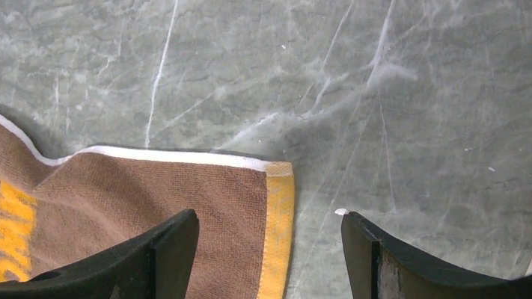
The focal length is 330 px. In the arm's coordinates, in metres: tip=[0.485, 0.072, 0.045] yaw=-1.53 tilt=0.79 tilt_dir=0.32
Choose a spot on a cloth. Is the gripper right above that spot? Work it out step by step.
Cloth: pixel (48, 209)
Going straight down, the gripper lands at: (288, 204)
Offset right in the image ~ -0.179 m
Offset up in the image ~ -0.013 m
Image right, in the arm's axes = (cos(yaw), sin(yaw)) = (cos(-1.53), sin(-1.53)) = (0.041, -0.999)
Image up, in the arm's axes = (-sin(yaw), cos(yaw)) = (0.999, 0.041)
Move = offset right * image right + offset up * image up = -0.179 * (0.041, -0.999) + (-0.013) * (0.999, 0.041) = (-0.020, 0.178) m
New position = tip + move = (0.485, 0.072) + (-0.020, 0.178) = (0.465, 0.250) m
Length of the move = sqrt((-0.020)**2 + 0.178**2) = 0.179 m
Lined up (within 0.02 m)? 0.179 >= 0.02, so no
